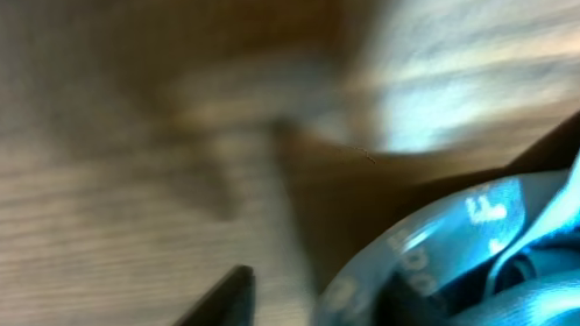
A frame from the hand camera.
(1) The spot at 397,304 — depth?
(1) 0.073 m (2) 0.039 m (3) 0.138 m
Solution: 1
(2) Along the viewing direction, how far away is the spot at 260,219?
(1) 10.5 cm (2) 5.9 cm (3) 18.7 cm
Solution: 1
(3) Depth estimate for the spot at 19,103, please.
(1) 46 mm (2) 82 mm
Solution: 2
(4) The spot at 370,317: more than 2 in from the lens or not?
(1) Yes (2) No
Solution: 1
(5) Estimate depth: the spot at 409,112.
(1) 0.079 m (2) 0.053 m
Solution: 1
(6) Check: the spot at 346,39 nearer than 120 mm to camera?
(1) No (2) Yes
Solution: 2
